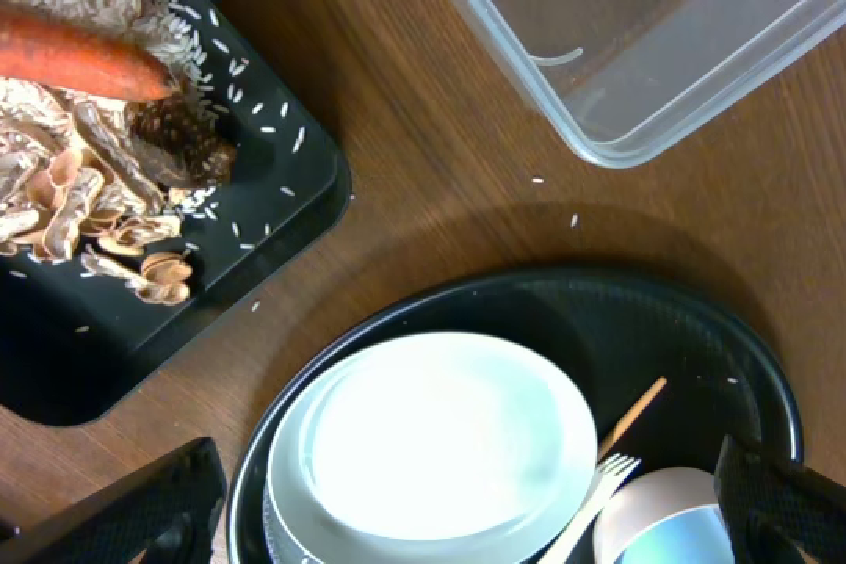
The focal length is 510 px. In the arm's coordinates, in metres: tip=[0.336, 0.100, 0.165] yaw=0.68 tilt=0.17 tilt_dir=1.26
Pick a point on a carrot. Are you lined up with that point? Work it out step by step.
Carrot: at (66, 61)
Spot straight below the gripper: (423, 226)
Offset right in the image ≈ -0.128 m
Offset up in the image ≈ 0.074 m
Image right, in the arm's axes = (cos(yaw), sin(yaw)) = (cos(0.68), sin(0.68)) = (0.778, 0.629)
Image up, in the arm's axes = (-sin(yaw), cos(yaw)) = (-0.629, 0.778)
Move = offset right × image right + offset up × image up = -0.128 × (0.778, 0.629) + 0.074 × (-0.629, 0.778) = (-0.146, -0.023) m
Goal = tip + move = (0.336, 0.100) + (-0.146, -0.023) = (0.190, 0.077) m
Length of the move = √((-0.146)² + (-0.023)²) = 0.148 m
Lined up (within 0.02 m)? 0.148 ≥ 0.02, so no
